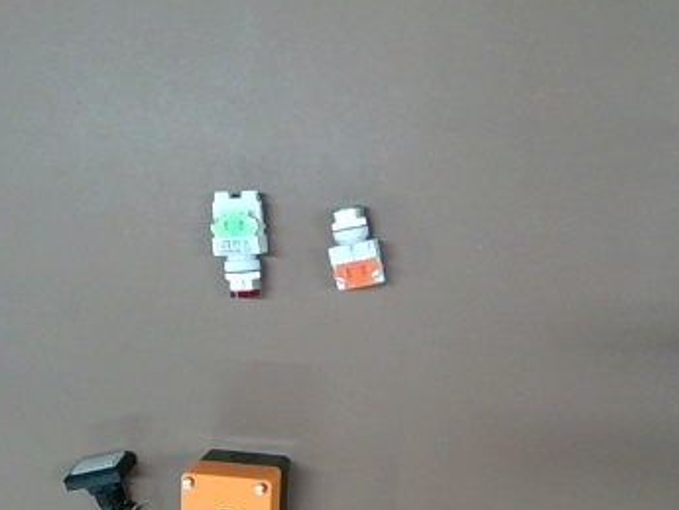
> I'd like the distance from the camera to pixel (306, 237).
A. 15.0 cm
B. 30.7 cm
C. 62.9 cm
C
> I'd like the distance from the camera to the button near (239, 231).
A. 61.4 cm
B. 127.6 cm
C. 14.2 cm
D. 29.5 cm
A
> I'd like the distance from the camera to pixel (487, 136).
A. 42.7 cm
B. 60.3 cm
B
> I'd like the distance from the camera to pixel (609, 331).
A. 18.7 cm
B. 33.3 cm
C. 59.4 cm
C
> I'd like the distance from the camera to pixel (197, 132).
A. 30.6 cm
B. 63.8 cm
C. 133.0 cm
B
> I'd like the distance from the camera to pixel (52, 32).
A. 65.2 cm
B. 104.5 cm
A
